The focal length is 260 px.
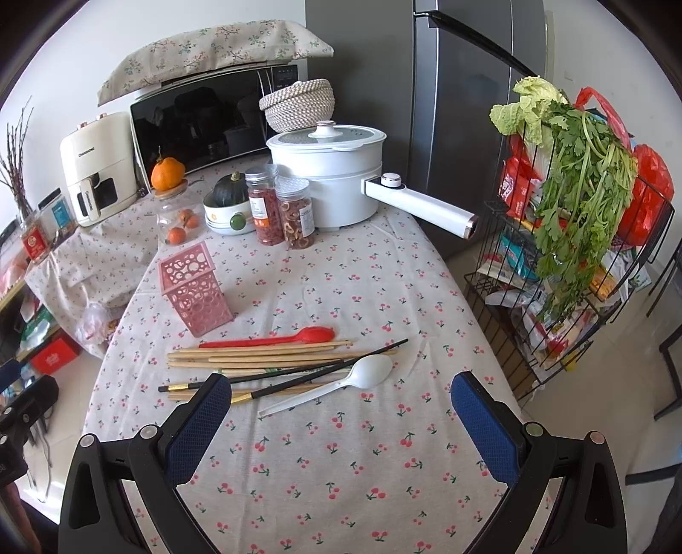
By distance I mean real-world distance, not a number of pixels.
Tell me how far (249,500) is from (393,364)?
0.22 metres

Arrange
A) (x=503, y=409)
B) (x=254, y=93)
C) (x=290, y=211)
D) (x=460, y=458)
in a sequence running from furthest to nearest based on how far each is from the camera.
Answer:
(x=254, y=93)
(x=290, y=211)
(x=460, y=458)
(x=503, y=409)

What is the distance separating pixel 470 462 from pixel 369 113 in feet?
2.66

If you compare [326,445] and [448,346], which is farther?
[448,346]

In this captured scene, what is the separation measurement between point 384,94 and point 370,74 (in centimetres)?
8.7

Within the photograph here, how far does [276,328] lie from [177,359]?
151 mm

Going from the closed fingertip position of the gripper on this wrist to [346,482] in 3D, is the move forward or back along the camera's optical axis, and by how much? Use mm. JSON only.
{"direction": "forward", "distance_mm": 75}

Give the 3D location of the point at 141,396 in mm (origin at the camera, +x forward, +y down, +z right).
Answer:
(259, 130, -271)

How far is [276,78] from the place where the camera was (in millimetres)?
479

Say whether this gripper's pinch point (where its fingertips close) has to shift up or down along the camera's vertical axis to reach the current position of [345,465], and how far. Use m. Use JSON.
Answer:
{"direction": "down", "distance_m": 0.123}

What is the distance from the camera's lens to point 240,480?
202mm

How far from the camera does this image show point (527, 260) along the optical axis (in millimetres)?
367

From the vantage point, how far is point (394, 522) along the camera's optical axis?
17.0cm

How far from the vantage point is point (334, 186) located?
1.394ft

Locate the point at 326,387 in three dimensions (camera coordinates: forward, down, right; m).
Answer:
(0.278, 0.096, -0.018)

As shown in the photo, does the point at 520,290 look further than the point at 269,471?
Yes

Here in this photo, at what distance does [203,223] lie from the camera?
553 mm

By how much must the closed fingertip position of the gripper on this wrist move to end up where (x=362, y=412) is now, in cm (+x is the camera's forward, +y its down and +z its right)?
(13.0, 8.3, 1.9)

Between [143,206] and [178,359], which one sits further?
[143,206]

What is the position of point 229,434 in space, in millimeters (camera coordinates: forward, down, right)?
(238, 145, -124)

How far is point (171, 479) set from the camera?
0.05 metres

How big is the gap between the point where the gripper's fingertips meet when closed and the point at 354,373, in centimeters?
15.0

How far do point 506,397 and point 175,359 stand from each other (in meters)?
0.43

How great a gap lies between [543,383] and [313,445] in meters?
0.40

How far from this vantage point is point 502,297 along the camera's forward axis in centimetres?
44.7

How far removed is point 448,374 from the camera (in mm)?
284

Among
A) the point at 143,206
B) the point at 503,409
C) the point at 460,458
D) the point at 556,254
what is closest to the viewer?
the point at 503,409
